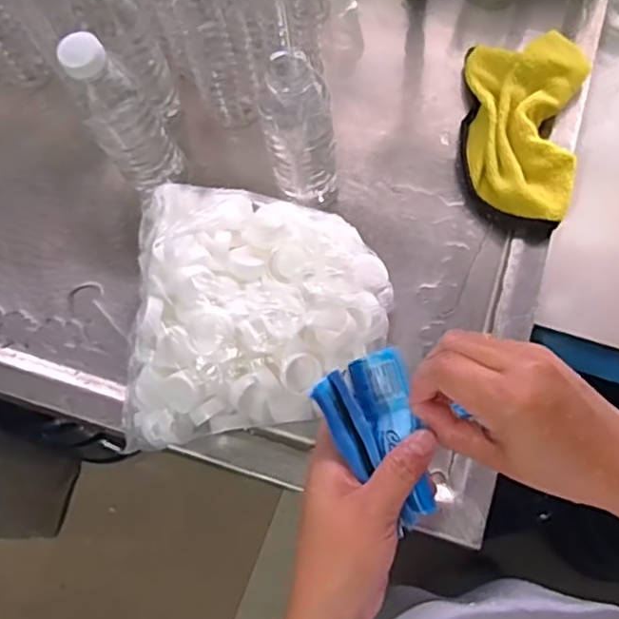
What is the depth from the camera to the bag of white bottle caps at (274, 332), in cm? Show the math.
Edge pixels: (132, 324), (389, 322)
Physical size across the view: about 20.7 cm
Size in the image = sqrt((389 - 132)^2 + (324 - 322)^2) = 257 px
Focal length: about 650 px
Distance = focal length * physical size / size in the image = 650 * 20.7 / 257 = 52.4 cm
